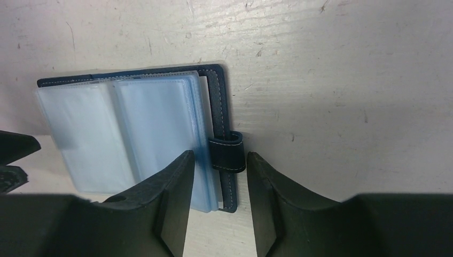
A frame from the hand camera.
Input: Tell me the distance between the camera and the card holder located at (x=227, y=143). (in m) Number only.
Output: 0.139
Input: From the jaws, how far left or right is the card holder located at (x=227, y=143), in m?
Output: right by 0.005
